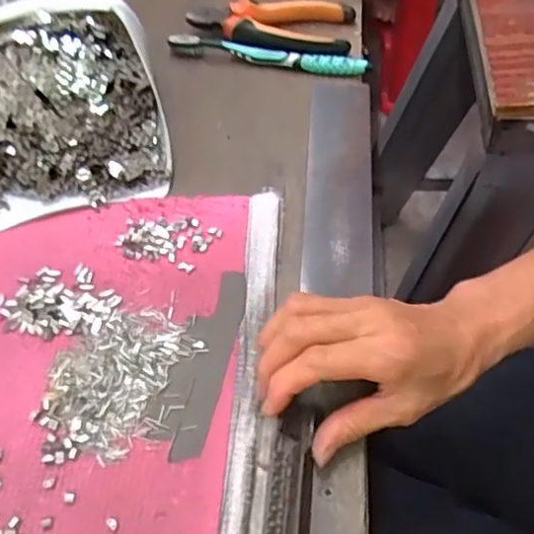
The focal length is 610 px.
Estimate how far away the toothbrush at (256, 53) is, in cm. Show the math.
Edges: (167, 42), (367, 70)
Real span parallel to the image plane ~ 18.0 cm
Span in the image = sqrt((367 - 167)**2 + (70 - 42)**2) = 202 px
Distance = focal length * real span / span in the image = 610 * 18.0 / 202 = 54.4 cm
